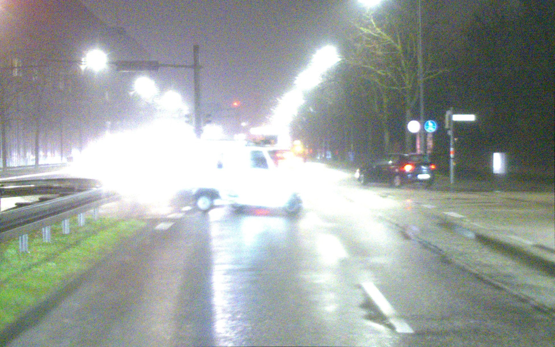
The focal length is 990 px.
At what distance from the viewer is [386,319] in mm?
9145

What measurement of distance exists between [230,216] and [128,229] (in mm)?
7162

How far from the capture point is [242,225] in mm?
23477

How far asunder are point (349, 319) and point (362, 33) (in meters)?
49.7

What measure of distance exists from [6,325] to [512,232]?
12.3 metres

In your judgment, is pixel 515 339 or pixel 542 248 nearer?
pixel 515 339

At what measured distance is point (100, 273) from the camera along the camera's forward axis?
12.0 m

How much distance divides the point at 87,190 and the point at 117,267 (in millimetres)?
3245

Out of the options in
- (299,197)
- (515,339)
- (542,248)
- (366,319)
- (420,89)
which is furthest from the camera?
(420,89)

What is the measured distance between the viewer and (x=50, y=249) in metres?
12.7

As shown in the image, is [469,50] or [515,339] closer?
[515,339]

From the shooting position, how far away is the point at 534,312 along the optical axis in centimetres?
979

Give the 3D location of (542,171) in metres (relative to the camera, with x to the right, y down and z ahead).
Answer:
(14.79, 0.10, 54.89)

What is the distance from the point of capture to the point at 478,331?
8738 millimetres

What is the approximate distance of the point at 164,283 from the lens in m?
11.6

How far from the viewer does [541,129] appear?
203 ft

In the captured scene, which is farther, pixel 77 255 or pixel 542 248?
pixel 542 248

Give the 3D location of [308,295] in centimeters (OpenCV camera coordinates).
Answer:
(35, 133, 1057)

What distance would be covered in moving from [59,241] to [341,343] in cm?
665

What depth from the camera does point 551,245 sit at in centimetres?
1597

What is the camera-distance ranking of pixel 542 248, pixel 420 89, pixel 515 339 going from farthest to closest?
pixel 420 89 > pixel 542 248 > pixel 515 339

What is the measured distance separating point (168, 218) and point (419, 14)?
123 ft

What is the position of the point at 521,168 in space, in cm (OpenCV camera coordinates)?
(1439, -10, 5789)
